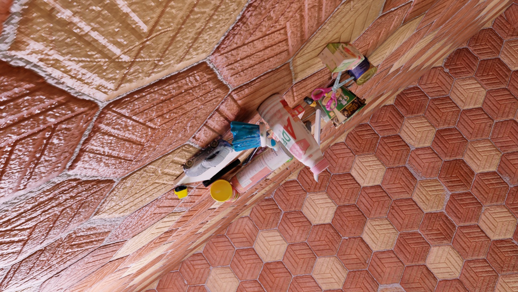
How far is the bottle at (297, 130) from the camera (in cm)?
82.4
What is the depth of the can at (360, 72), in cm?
111.4
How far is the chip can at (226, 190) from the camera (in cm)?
129.2
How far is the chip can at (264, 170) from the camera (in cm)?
123.2
